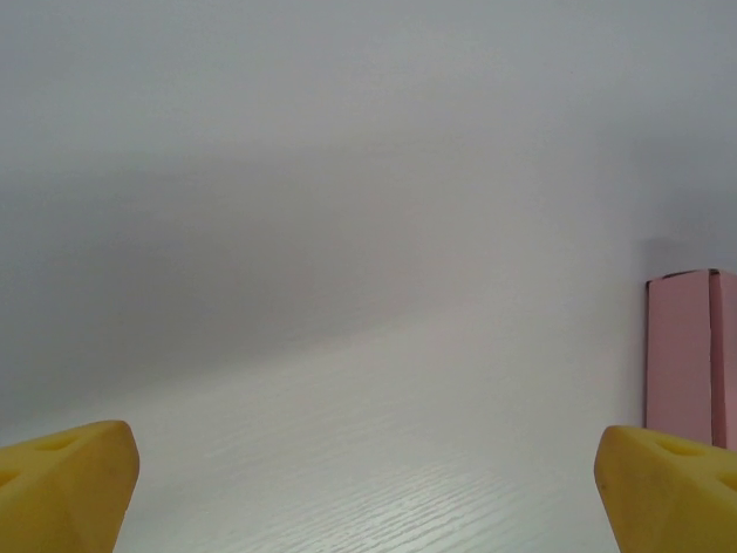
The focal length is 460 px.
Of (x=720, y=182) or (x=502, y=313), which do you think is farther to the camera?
(x=720, y=182)

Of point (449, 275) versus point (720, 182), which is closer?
point (449, 275)

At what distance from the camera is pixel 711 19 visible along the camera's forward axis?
1.269 feet

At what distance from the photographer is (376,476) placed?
194mm

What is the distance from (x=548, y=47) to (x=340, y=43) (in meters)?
0.150

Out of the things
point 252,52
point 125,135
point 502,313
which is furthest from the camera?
point 502,313

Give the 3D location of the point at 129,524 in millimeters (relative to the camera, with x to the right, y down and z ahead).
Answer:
(-83, 86, 157)

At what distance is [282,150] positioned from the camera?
0.686 feet

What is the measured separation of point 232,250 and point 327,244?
4.2 centimetres

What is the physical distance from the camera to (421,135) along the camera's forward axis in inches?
9.55

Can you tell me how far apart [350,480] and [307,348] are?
0.057 meters

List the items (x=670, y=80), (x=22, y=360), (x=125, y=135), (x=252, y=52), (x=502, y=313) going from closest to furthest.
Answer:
(x=22, y=360)
(x=125, y=135)
(x=252, y=52)
(x=502, y=313)
(x=670, y=80)

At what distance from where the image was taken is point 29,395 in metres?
0.154

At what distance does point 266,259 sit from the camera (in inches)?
7.75

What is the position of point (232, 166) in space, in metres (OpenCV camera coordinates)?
(-0.059, -0.047, 0.198)

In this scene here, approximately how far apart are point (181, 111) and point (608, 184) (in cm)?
25.8

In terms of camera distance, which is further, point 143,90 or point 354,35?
point 354,35

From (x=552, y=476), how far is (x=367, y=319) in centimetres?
12.5

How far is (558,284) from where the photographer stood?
260mm

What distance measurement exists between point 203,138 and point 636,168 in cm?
28.0

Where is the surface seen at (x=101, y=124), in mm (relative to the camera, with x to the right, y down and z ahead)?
(-105, -60, 179)

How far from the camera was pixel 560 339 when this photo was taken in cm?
25.0

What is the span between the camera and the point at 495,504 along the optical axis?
0.214 m
